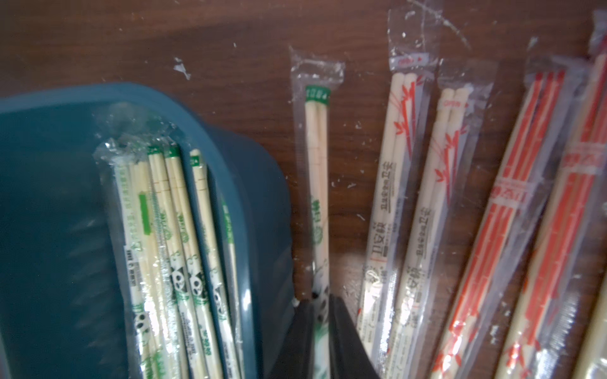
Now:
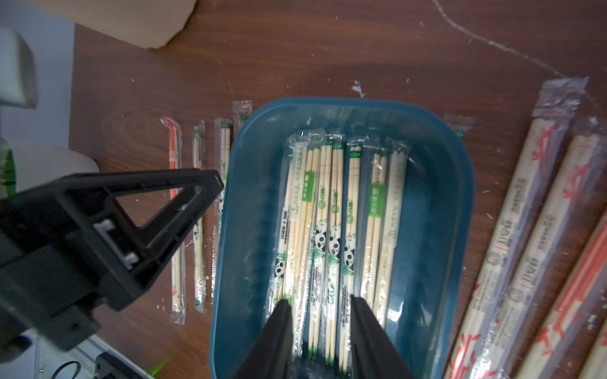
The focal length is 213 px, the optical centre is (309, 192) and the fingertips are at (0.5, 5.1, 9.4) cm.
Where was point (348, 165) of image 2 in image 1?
[192, 176]
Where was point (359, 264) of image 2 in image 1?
[227, 306]
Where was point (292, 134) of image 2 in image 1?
[96, 148]
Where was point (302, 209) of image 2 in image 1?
[146, 245]
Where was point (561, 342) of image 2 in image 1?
[460, 368]
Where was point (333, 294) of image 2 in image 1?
[209, 343]
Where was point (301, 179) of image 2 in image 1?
[134, 206]
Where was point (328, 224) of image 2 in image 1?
[182, 257]
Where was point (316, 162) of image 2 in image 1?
[147, 179]
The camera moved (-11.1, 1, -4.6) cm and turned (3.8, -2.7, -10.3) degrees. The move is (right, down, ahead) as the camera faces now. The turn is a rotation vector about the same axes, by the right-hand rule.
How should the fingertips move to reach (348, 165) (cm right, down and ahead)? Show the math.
Same point in image 1: (192, 176)
Lens distortion: small
With the camera's turn undone = (192, 176) rotated by (-3.8, 2.7, 10.3) degrees = (209, 171)
Disparity in x = 209 - 348 = -139 px
Pixels from centre = 209 - 309 = -100 px
Depth = (focal length * move right - pixels from centre * move ahead) / disparity = (213 * (-11.1) - (-100) * (-4.6)) / (-139) = (-2364.3 - 460) / (-139) = -2824.3 / (-139) = 20.3 cm
Right of the camera: about 3.8 cm
Down from the camera: about -2.4 cm
From the fingertips = (right, down, depth) - fingertips = (3.8, -2.4, 20.3) - (0.5, 5.1, 9.4) = (3.3, -7.5, 10.9) cm
Is that point where the fingertips would close? no
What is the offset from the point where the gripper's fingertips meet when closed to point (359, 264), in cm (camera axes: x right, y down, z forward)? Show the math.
Same point in image 1: (227, 306)
Lens distortion: small
With the camera's turn undone = (227, 306) rotated by (-3.8, 2.7, 10.3) degrees = (215, 306)
Disparity in x = 215 - 359 = -144 px
Pixels from centre = 215 - 309 = -94 px
Depth = (focal length * move right - pixels from centre * move ahead) / disparity = (213 * (-11.1) - (-94) * (-4.6)) / (-144) = (-2364.3 - 432.4) / (-144) = -2796.7 / (-144) = 19.4 cm
Right of the camera: about 4.5 cm
Down from the camera: about 6.1 cm
From the fingertips = (right, down, depth) - fingertips = (4.5, 6.1, 19.4) - (0.5, 5.1, 9.4) = (4.0, 1.0, 10.0) cm
Is that point where the fingertips would close? no
